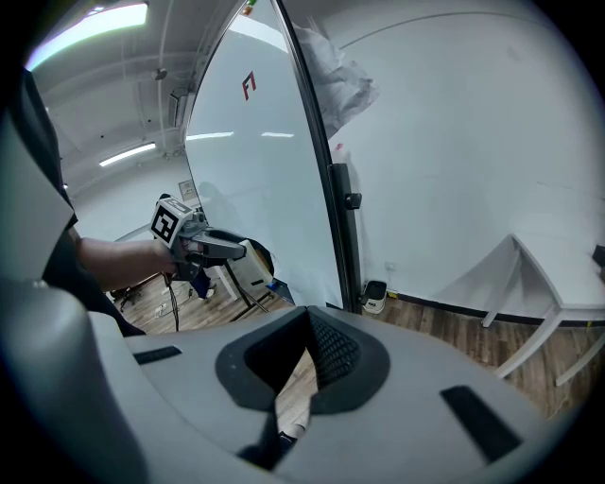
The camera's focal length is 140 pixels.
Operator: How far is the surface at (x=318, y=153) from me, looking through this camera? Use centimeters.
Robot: About 20.2 centimeters.
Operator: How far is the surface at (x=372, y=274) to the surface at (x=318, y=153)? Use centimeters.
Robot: roughly 128.3 centimeters
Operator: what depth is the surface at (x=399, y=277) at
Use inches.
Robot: I'd estimate 42.0 inches.
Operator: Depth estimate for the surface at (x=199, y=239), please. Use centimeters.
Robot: 23.1 centimeters, roughly.
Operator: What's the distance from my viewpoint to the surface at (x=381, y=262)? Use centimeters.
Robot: Roughly 113.4 centimeters.
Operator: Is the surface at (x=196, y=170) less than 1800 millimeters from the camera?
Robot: Yes
